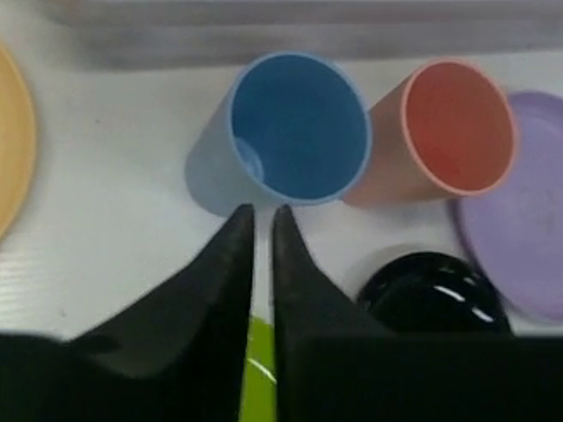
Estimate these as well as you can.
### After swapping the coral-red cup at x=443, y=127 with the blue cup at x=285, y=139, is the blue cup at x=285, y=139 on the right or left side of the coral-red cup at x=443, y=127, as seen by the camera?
Right

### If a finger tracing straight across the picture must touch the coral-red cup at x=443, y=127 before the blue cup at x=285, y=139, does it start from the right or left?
Right

